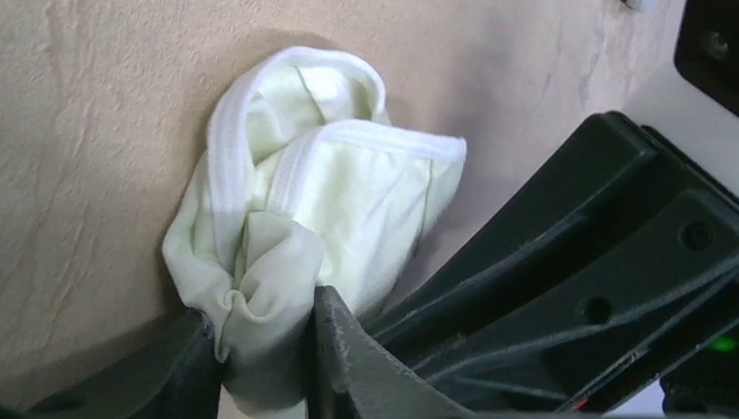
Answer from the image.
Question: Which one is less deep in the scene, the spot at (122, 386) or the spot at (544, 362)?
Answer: I'd say the spot at (122, 386).

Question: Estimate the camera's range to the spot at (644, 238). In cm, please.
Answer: About 16.6 cm from the camera.

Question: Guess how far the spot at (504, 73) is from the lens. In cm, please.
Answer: The depth is 27.8 cm.

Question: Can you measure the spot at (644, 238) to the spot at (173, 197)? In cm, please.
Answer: Just about 12.8 cm.

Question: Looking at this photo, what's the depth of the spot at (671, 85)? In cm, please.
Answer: Looks like 18.7 cm.

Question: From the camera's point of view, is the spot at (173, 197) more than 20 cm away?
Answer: no

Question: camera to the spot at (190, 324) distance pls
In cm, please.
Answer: Somewhere near 11.3 cm.

